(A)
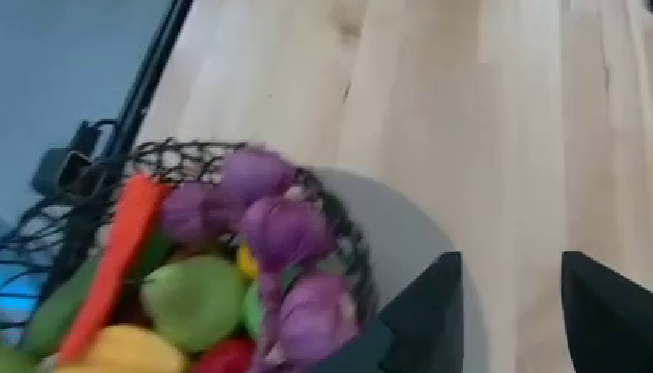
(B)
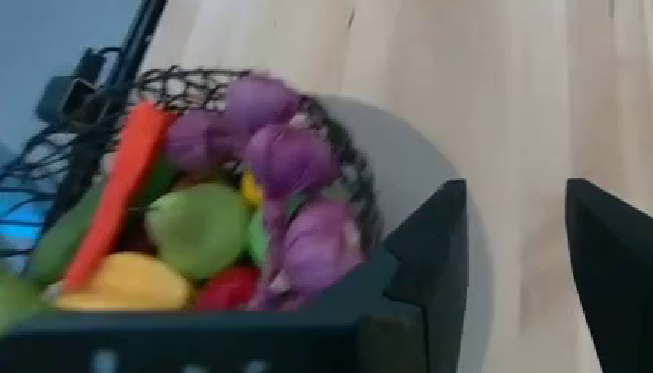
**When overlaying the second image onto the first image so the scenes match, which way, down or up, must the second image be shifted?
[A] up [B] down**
B

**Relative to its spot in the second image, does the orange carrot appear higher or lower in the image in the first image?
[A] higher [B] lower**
B

